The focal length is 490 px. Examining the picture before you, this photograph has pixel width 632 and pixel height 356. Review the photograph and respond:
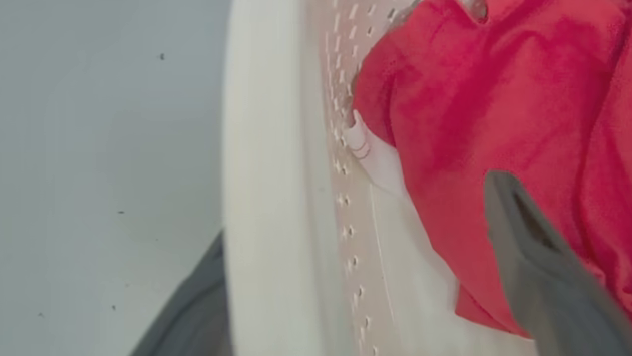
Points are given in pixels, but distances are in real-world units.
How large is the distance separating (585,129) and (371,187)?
0.287 ft

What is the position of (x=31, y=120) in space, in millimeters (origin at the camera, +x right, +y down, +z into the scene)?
(-127, -27, 237)

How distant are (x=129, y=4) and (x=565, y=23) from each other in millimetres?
195

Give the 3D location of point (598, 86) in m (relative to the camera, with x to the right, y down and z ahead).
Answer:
(0.109, -0.034, 0.172)

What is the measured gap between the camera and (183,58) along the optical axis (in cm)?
23.5

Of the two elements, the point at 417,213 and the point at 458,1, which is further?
the point at 417,213

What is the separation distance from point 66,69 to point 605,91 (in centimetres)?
23.4

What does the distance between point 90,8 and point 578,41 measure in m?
0.218

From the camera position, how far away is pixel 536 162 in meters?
0.174

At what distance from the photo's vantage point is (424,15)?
0.552 ft

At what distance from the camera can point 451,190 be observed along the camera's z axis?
179mm

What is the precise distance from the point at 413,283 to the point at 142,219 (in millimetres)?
122

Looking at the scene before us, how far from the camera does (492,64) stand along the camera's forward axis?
0.573 ft

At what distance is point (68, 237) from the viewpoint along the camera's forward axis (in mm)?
235

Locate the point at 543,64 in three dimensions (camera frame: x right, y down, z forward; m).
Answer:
(0.086, -0.043, 0.172)

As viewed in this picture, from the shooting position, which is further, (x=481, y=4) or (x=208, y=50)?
(x=208, y=50)

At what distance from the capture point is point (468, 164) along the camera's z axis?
174mm

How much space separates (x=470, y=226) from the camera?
0.178 m

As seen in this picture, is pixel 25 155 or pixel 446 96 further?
pixel 25 155

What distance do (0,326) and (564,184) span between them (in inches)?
9.52

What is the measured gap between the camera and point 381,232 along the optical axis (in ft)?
0.672
